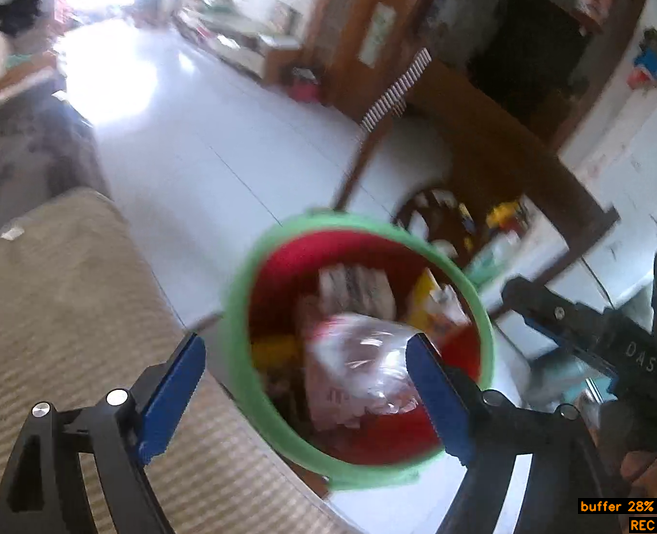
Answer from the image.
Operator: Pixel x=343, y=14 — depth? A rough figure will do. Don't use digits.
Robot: Five feet.
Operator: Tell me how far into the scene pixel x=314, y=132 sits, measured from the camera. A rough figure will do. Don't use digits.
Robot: Six feet.
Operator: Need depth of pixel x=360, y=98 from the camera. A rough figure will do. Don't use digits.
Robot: Six feet.
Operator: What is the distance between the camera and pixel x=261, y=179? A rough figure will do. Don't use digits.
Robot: Five feet.
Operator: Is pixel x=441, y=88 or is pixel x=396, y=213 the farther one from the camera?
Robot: Pixel x=396, y=213.
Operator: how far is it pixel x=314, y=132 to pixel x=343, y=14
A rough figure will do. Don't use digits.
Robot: Three feet.
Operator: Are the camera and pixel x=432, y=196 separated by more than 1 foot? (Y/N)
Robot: Y.
